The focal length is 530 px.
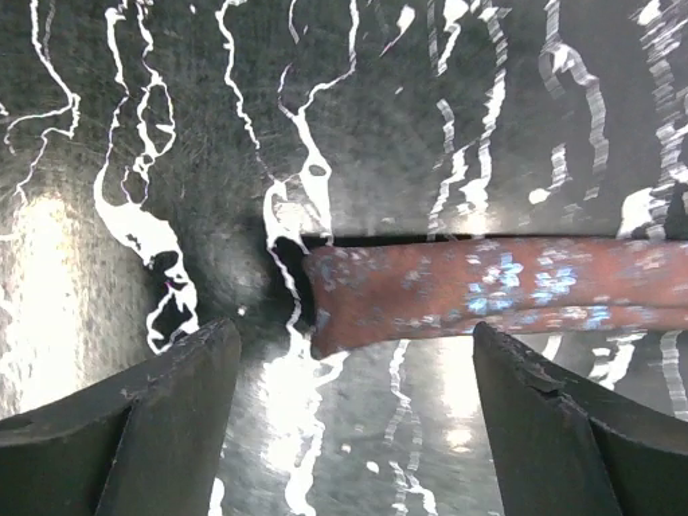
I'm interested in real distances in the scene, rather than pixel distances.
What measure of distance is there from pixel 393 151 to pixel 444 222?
0.116 ft

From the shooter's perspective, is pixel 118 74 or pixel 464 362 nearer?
pixel 118 74

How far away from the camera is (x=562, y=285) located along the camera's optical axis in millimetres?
212

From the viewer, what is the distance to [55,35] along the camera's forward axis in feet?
0.53

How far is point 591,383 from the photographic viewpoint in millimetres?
98

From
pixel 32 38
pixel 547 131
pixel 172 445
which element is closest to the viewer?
pixel 172 445

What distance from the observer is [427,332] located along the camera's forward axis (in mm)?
194

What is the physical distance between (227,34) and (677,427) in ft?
0.55

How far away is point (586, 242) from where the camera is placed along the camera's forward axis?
0.725ft

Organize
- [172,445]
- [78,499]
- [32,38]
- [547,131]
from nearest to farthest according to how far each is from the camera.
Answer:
[78,499], [172,445], [32,38], [547,131]

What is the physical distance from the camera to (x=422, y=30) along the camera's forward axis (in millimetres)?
196

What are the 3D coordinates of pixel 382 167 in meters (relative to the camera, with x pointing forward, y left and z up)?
(0.198, -0.015, 0.034)

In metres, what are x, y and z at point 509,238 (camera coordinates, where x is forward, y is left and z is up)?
(0.218, -0.070, 0.008)

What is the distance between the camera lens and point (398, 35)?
0.19 m

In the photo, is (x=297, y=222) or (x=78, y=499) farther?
(x=297, y=222)

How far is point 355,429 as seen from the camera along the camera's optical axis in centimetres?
20.9

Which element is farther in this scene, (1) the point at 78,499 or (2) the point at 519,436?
(2) the point at 519,436

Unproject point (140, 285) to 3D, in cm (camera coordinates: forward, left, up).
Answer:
(17.8, 6.8, -0.9)

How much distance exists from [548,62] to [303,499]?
0.20 metres

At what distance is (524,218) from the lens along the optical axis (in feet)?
0.72

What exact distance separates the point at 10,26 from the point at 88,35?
0.068 ft

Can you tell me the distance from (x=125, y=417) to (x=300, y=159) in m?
0.12

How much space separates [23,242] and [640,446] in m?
0.17
